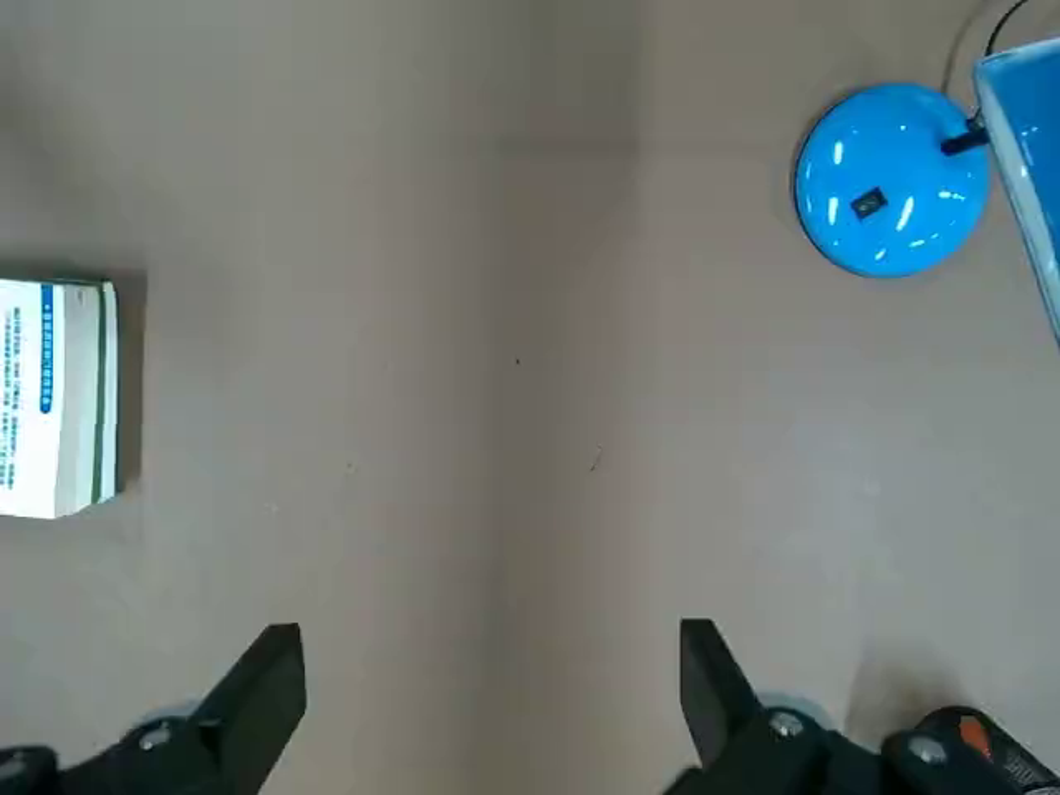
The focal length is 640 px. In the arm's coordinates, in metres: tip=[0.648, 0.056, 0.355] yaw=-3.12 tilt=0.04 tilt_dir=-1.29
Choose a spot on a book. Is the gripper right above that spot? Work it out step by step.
Book: pixel (57, 323)
Going straight down, the gripper lands at: (527, 434)
Offset right in the picture: about -0.327 m
Offset up in the picture: about 0.088 m
Picture right, in the arm's axes = (cos(yaw), sin(yaw)) = (cos(-3.12), sin(-3.12)) = (-1.000, -0.022)
Picture up, in the arm's axes = (-sin(yaw), cos(yaw)) = (0.022, -1.000)
Move = offset right * picture right + offset up * picture up = -0.327 * (-1.000, -0.022) + 0.088 * (0.022, -1.000) = (0.329, -0.081) m
New position = tip + move = (0.648, 0.056) + (0.329, -0.081) = (0.977, -0.025) m
Length of the move = sqrt(0.329^2 + (-0.081)^2) = 0.339 m
Lined up (within 0.02 m)? 0.339 >= 0.02, so no
